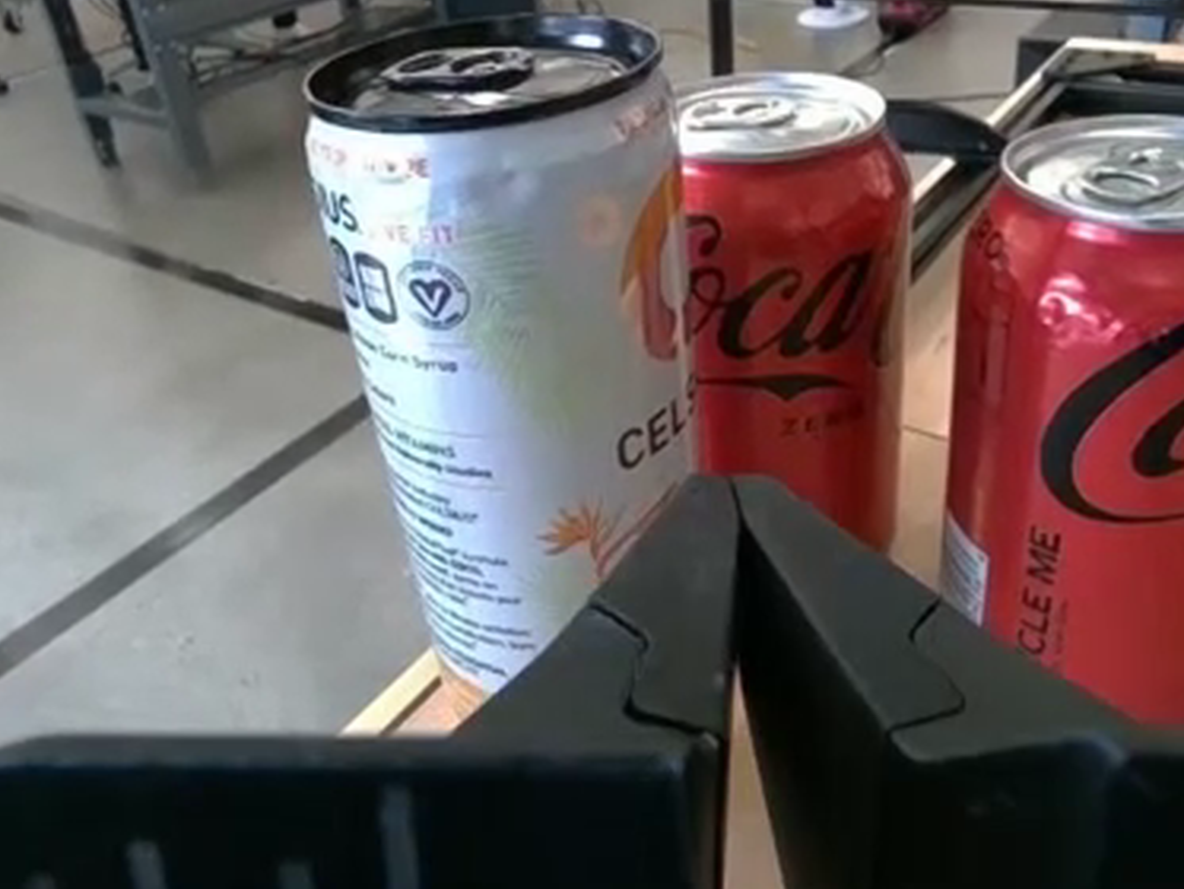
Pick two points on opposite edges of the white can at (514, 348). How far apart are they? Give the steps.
Physical span: about 5.2 cm
Opposite edges: (363, 384), (685, 308)
Span in the image = sqrt((685 - 363)^2 + (384 - 308)^2) = 331 px
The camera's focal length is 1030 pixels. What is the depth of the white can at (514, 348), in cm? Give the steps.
Distance = focal length * physical span / span in the image = 1030 * 5.2 / 331 = 16.2 cm
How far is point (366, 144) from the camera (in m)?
0.140
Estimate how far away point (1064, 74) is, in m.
0.689
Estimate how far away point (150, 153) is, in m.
3.593
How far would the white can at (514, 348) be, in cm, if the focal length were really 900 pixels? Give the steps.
Distance = focal length * physical span / span in the image = 900 * 5.2 / 331 = 14.1 cm
